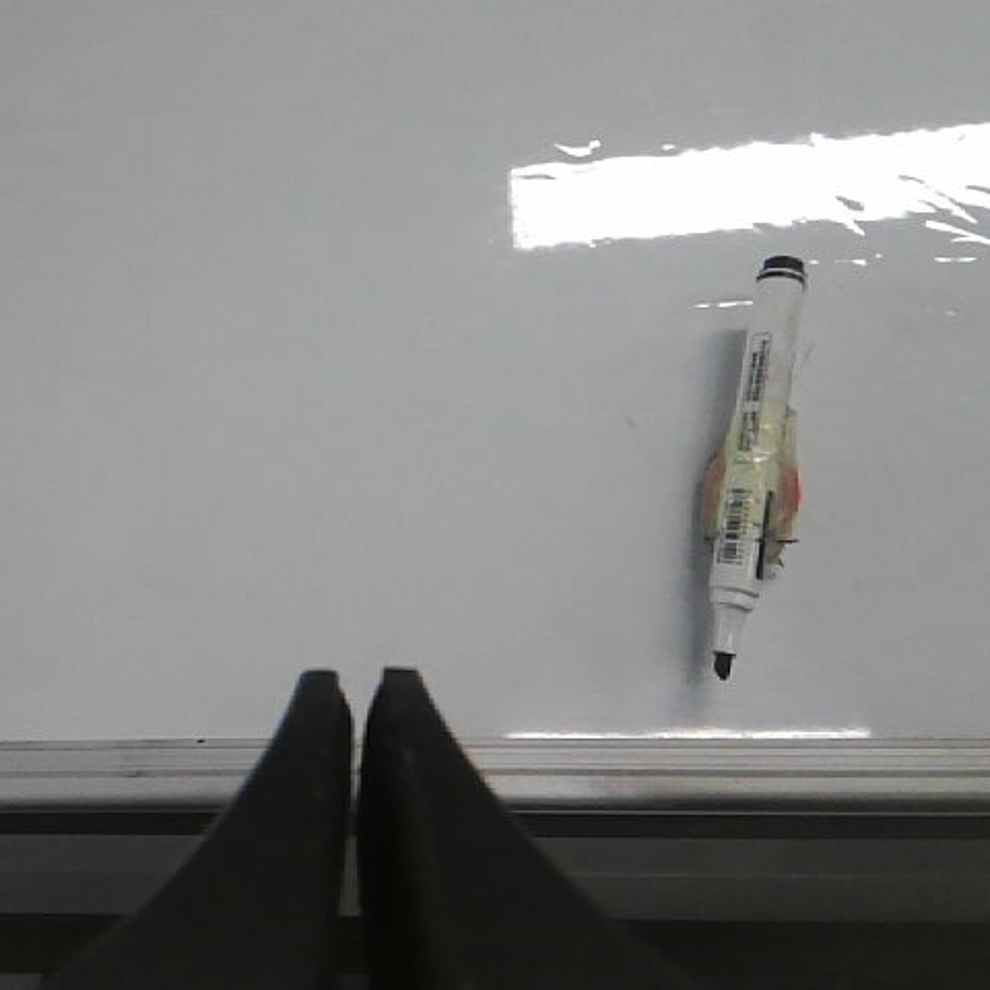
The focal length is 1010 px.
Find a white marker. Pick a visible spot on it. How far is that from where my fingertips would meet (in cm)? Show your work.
Where the fingertips would meet: at (354, 742), depth ≈ 11.6 cm
White marker: at (753, 489), depth ≈ 31.2 cm
Forward = object depth - fingertip depth = 31.2 - 11.6 = 19.6 cm
Right of the fingertips ≈ 12.1 cm
Down from the fingertips ≈ -2.2 cm
Distance = √(forward² + right² + down²) = √(19.6² + 12.1² + (-2.2)²) = 23.1 cm
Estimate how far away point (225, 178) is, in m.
0.383
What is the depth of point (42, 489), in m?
0.348
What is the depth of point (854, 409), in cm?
34.3
